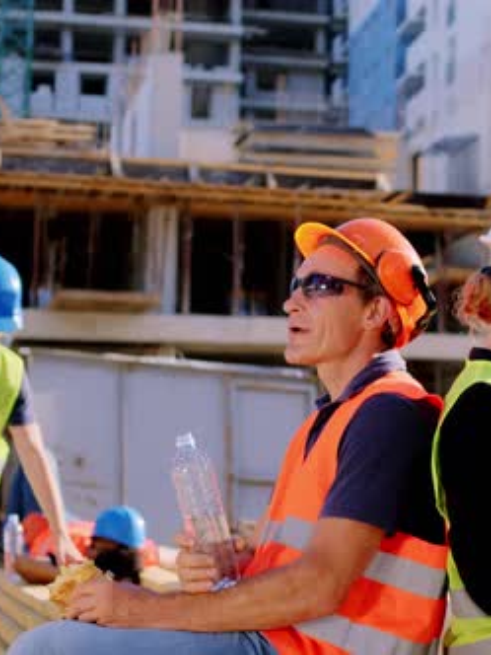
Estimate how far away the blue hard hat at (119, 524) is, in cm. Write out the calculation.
Endpoints: (94, 520), (146, 535)
Physical span ≈ 30.6 cm
Span in pixels = sqrt((146 - 94)^2 + (535 - 520)^2) = 54 px
Focal length ≈ 1350 px
Distance from the camera = focal length * physical span / span in pixels = 1350 * 30.6 / 54 = 765.0 cm
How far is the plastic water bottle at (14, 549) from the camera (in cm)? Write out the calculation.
Endpoints: (13, 514), (15, 576)
Physical span ≈ 36.0 cm
Span in pixels = sqrt((15 - 13)^2 + (576 - 514)^2) = 62 px
Distance from the camera = focal length * physical span / span in pixels = 1350 * 36.0 / 62 = 783.9 cm
